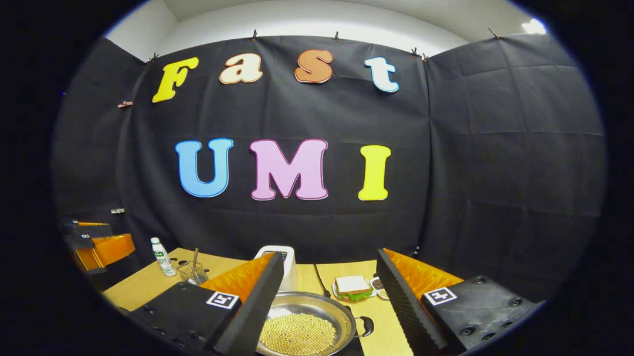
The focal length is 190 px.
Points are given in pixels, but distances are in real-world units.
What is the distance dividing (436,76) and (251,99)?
1.178 meters

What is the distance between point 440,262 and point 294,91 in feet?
4.392

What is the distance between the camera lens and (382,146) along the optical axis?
36.76 inches

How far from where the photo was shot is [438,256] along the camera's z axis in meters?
0.834

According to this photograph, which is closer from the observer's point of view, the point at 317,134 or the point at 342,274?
the point at 342,274

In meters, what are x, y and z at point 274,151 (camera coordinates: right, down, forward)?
(-0.203, -0.141, 0.876)

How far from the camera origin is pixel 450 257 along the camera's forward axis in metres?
0.761

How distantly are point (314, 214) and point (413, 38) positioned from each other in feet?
5.779

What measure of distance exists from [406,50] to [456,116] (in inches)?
29.63

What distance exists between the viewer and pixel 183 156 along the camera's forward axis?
2.621 feet

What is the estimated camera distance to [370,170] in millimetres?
927

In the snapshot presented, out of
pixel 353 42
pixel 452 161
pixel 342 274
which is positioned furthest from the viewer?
pixel 353 42

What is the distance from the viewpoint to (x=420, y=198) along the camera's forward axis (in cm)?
96.9

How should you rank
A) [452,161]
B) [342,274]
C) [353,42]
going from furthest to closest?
[353,42]
[452,161]
[342,274]

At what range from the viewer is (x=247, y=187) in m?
0.870

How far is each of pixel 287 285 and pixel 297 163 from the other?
0.606 meters

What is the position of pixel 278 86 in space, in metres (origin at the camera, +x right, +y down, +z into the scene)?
(-0.209, -0.540, 0.872)

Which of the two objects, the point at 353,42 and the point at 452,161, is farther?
the point at 353,42

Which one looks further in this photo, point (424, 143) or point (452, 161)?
point (424, 143)

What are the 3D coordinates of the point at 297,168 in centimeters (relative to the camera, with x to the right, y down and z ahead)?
(-9.1, -4.8, 89.0)

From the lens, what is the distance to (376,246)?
94.2 centimetres

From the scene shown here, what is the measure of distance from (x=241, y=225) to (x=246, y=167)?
0.329 meters

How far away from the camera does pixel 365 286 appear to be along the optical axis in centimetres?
51.7
